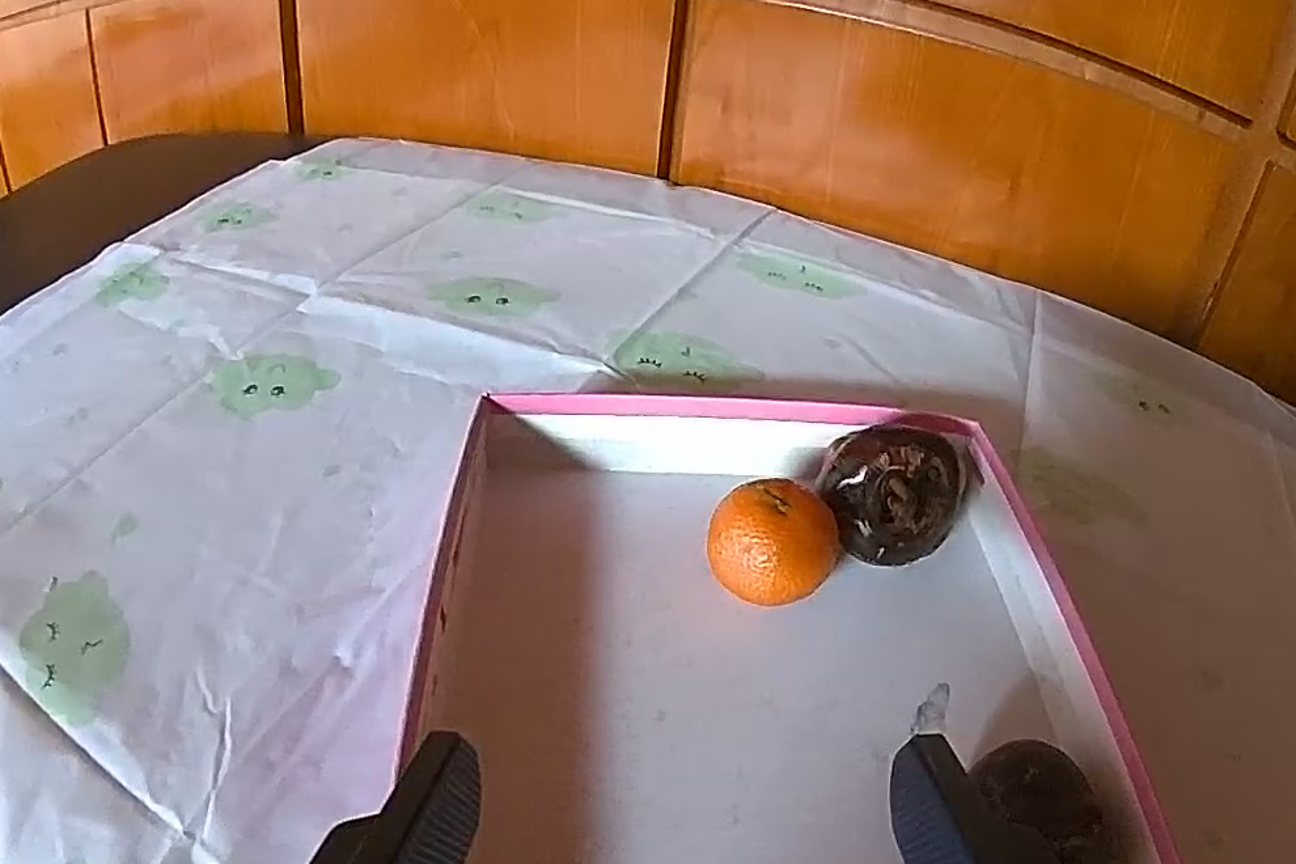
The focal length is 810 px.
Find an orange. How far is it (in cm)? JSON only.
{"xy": [771, 532], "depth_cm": 23.1}
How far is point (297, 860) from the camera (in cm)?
17.4
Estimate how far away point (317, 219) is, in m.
0.447
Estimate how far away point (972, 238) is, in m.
0.485
